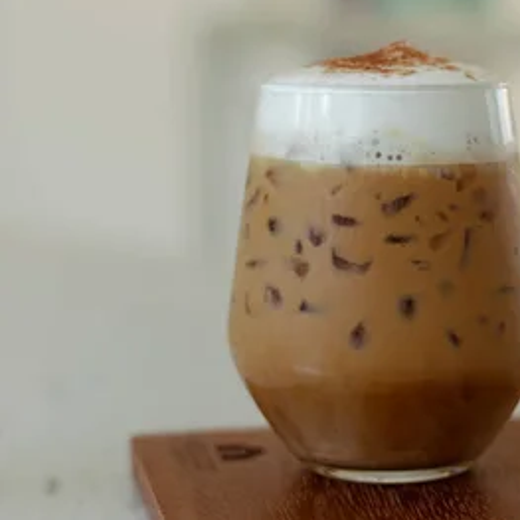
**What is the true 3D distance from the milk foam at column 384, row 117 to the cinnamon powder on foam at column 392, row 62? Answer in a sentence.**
The milk foam at column 384, row 117 and the cinnamon powder on foam at column 392, row 62 are 2.0 centimetres apart.

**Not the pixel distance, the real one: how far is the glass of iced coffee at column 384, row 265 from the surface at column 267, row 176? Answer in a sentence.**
The estimated distance from the surface at column 267, row 176 to the glass of iced coffee at column 384, row 265 is 4.5 centimetres.

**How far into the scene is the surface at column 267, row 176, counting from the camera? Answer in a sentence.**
The camera depth at the surface at column 267, row 176 is 65.6 centimetres.

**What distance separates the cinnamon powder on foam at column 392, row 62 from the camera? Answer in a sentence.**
The range from the camera to the cinnamon powder on foam at column 392, row 62 is 64.8 centimetres.

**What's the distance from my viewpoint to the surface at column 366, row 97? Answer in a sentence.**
Measured from the camera, the surface at column 366, row 97 is 63.5 centimetres away.

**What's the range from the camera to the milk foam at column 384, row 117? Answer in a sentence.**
Seen from the camera, the milk foam at column 384, row 117 lies at a depth of 63.6 centimetres.

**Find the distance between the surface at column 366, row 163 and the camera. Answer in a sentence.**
The camera depth at the surface at column 366, row 163 is 63.7 centimetres.

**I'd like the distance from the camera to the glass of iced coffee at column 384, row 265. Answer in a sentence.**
Measured from the camera, the glass of iced coffee at column 384, row 265 is 63.6 centimetres away.

